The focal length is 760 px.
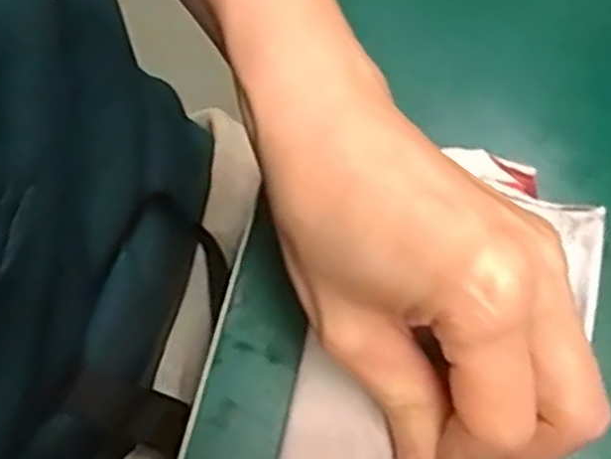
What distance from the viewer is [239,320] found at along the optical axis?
0.778 feet

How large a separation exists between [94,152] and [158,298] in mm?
133

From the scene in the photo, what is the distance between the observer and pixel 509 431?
0.178 meters

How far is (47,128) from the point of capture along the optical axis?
0.222 meters

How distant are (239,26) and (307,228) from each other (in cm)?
6.9

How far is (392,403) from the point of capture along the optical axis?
20.7 centimetres

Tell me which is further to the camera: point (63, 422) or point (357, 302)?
point (63, 422)

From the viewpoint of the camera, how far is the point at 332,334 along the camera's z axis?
19.8 cm

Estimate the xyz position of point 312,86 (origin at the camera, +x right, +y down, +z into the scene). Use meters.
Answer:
(0.002, -0.040, 0.210)

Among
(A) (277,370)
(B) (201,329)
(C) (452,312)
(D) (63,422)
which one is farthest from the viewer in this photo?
(B) (201,329)

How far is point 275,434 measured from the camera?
0.736 ft

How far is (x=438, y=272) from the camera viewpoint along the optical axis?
0.569 feet

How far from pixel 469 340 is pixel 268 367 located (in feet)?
0.256

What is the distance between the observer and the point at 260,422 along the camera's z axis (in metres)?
0.226

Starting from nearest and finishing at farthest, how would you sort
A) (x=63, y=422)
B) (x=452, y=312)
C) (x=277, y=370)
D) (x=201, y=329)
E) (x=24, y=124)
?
(x=452, y=312)
(x=24, y=124)
(x=277, y=370)
(x=63, y=422)
(x=201, y=329)

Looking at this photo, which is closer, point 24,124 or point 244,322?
point 24,124

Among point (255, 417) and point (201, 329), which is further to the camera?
point (201, 329)

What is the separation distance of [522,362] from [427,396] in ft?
0.127

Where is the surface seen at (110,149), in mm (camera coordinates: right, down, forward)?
(-70, -29, 277)

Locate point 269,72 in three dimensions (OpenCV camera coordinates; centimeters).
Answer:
(-1.0, -4.4, 21.3)

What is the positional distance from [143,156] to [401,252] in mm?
169

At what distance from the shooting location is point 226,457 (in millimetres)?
222
